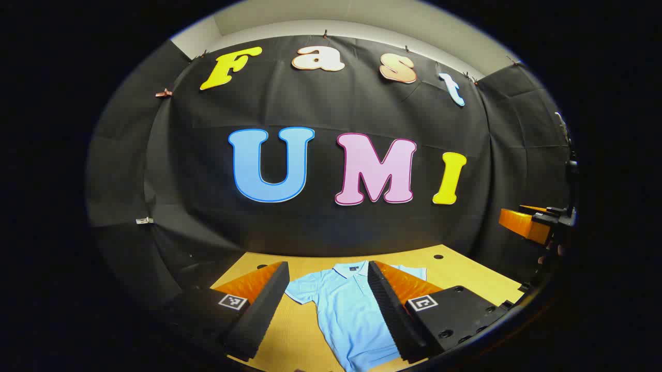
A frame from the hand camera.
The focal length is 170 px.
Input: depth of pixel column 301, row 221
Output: 66.6 centimeters
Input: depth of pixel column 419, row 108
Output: 60.7 centimeters
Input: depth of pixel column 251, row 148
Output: 57.1 centimeters
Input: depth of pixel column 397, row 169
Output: 64.3 centimeters
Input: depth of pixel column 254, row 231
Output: 65.7 centimeters
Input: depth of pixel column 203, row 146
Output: 54.7 centimeters
